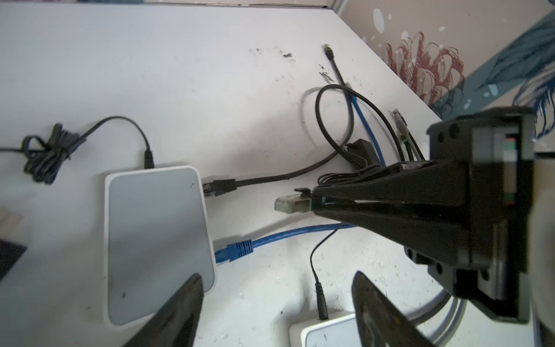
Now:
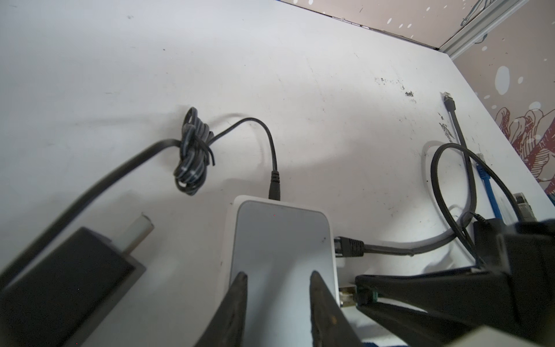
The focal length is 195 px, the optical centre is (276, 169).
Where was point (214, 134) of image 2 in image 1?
[79, 138]
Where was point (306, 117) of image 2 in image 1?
[175, 101]
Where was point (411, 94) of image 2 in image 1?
[289, 54]
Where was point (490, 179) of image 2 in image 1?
[369, 105]
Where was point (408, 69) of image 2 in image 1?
[286, 33]
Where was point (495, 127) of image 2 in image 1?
[380, 62]
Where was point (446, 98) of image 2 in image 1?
[326, 49]
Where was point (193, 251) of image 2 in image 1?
[71, 226]
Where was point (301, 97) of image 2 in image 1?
[169, 86]
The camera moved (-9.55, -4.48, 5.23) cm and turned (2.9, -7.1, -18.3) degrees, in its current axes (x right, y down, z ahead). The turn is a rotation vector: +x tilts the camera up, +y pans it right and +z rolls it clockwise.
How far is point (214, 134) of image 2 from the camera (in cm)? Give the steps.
Match in image 1: (79, 138)
Lens distortion: small
Without the rotation = (79, 138) rotated by (-2.9, 7.1, 18.3) degrees = (140, 101)
Parallax in x = 140 − 214 = -74 px
Pixels from centre = 140 − 276 = -136 px
Depth = (focal length × move right − pixels from centre × move ahead) / parallax = (195 × (-9.55) − (-136) × 5.23) / (-74) = (-1862.25 − (-711.28)) / (-74) = -1150.97 / (-74) = 15.6 cm
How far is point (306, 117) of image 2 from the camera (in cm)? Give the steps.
Match in image 1: (175, 101)
Lens distortion: small
Without the rotation = (175, 101) rotated by (-2.9, 7.1, 18.3) degrees = (228, 92)
Parallax in x = 228 − 306 = -78 px
Pixels from centre = 228 − 276 = -48 px
Depth = (focal length × move right − pixels from centre × move ahead) / parallax = (195 × (-9.55) − (-48) × 5.23) / (-78) = (-1862.25 − (-251.04)) / (-78) = -1611.21 / (-78) = 20.7 cm
